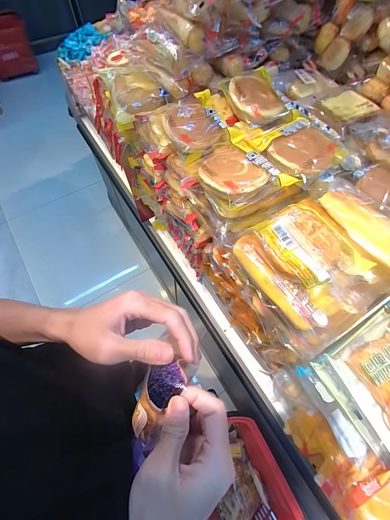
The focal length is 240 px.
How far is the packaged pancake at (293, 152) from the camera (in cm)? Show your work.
Edges: (276, 167), (339, 136)
Real size ≈ 11.2 cm
Size in the image = √((339 − 276)² + (167 − 136)²) = 70 px
Distance = focal length × real size ÷ size in the image = 240 × 11.2 ÷ 70 = 38.4 cm
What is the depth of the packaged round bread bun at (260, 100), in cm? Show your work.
Edges: (241, 74), (269, 124)
Real size ≈ 10.6 cm
Size in the image = √((269 − 241)² + (124 − 74)²) = 57 px
Distance = focal length × real size ÷ size in the image = 240 × 10.6 ÷ 57 = 44.6 cm
